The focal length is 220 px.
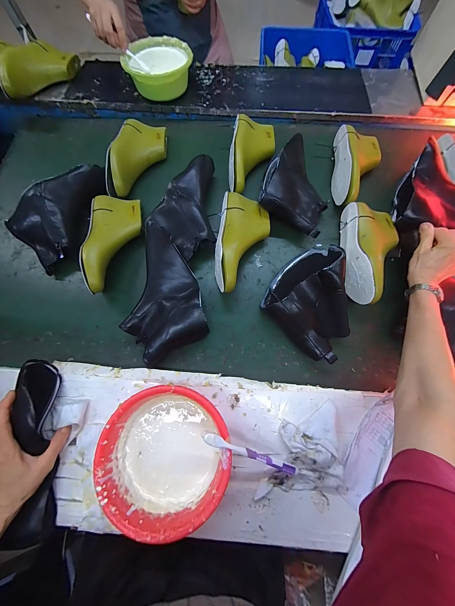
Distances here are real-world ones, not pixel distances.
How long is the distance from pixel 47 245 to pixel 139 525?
0.559 metres

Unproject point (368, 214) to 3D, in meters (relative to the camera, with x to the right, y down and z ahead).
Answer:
(0.322, -0.204, 0.503)

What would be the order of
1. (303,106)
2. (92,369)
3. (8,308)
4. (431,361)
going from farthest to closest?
(303,106) → (8,308) → (92,369) → (431,361)

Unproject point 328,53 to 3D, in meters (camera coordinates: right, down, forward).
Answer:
(0.487, -1.203, 1.057)

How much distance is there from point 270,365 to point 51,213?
57.9 centimetres

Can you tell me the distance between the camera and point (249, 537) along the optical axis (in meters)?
0.348

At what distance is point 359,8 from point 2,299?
191.8 centimetres

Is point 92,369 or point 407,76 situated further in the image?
point 407,76

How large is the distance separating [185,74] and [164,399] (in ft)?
2.810

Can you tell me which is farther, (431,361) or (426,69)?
(426,69)

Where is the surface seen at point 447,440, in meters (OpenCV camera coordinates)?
(0.251, 0.158, 0.250)

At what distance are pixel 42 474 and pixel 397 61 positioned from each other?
2.031 metres

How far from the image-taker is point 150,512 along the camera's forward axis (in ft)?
1.059

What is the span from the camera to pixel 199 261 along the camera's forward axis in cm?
52.8

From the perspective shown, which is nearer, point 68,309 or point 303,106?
point 68,309

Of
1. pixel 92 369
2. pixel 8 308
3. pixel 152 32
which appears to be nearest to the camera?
pixel 92 369

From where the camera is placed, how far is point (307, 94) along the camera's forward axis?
25.57 inches

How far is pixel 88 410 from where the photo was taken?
0.395 m

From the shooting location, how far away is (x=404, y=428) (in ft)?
0.922

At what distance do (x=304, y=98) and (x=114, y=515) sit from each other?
102.4cm

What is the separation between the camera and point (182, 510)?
1.056 ft

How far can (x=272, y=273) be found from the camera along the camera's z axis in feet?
1.693

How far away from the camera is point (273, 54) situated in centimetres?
105.4
